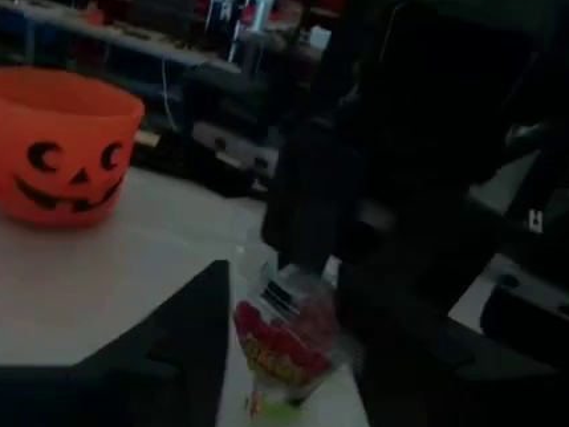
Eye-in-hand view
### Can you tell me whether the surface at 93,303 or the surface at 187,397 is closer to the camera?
the surface at 187,397

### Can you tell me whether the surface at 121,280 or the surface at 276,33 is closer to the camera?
the surface at 121,280

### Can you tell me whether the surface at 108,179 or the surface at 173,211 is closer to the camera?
the surface at 108,179

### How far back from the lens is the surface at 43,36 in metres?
2.806m

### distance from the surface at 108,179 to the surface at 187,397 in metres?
0.420m

